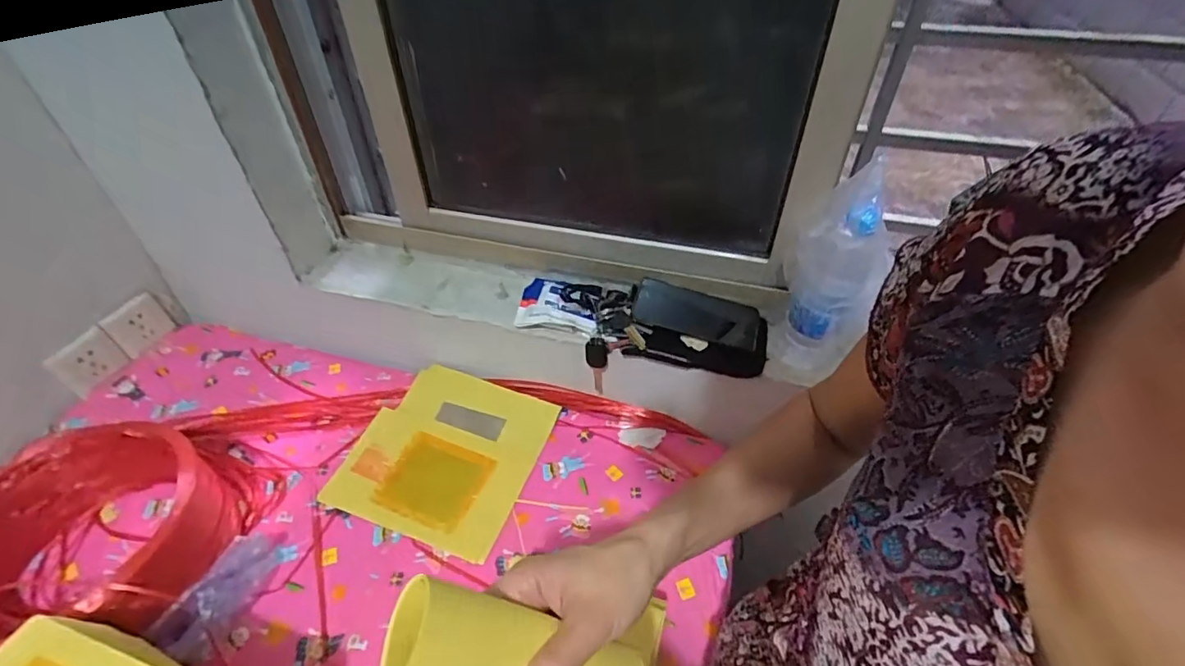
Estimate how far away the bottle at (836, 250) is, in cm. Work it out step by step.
Edges: (882, 156), (790, 366)
Real size ≈ 26.3 cm
Size in the image = √((882 − 790)² + (366 − 156)²) = 229 px
Focal length ≈ 530 px
Distance from the camera = focal length × real size ÷ size in the image = 530 × 26.3 ÷ 229 = 60.9 cm
